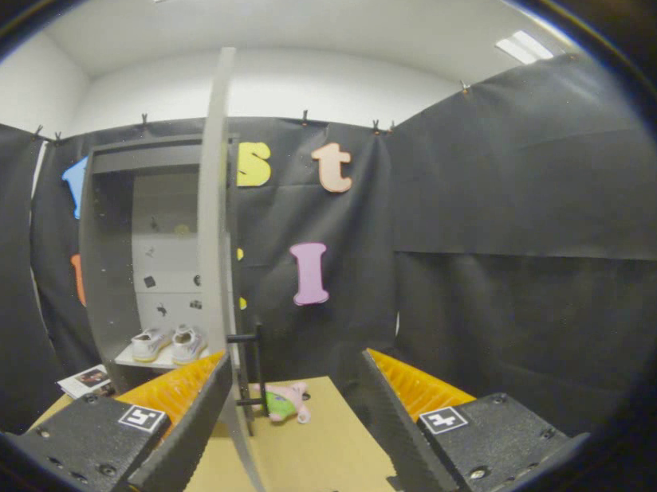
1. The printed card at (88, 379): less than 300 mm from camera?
No
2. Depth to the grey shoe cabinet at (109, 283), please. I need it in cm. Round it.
About 51 cm.
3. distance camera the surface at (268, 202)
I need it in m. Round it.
About 1.06 m.
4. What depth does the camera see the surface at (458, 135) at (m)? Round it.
0.83 m from the camera.
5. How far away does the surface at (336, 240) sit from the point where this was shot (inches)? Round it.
It's about 46 in away.
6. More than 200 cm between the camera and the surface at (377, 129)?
No
